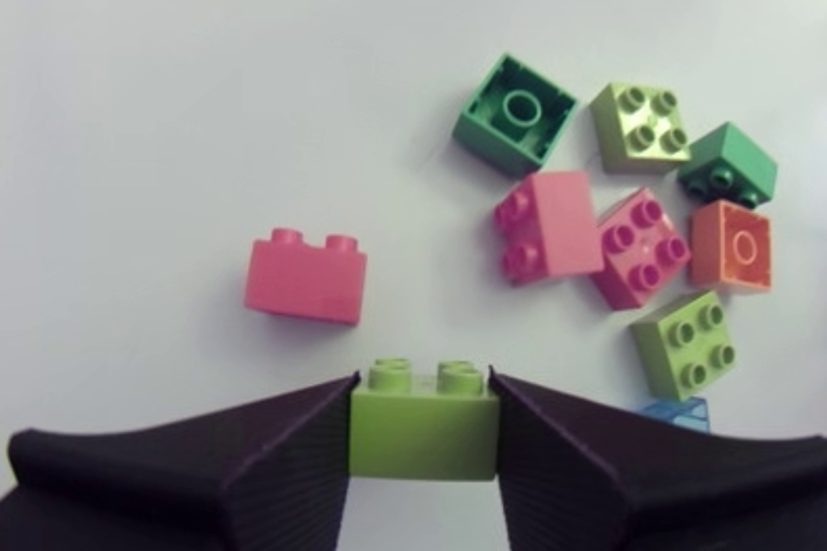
What's the minimum gripper opening that fits around the red plastic brick at pixel (305, 278)?

1.9 cm

What would the red plastic brick at pixel (305, 278) measure tip to tip?

3.1 cm

Between the lime brick at pixel (635, 109) and the red plastic brick at pixel (305, 278), how far is it?

13.1 cm

How far does the red plastic brick at pixel (305, 278) lie from the point of view of this shot?

12.2 cm

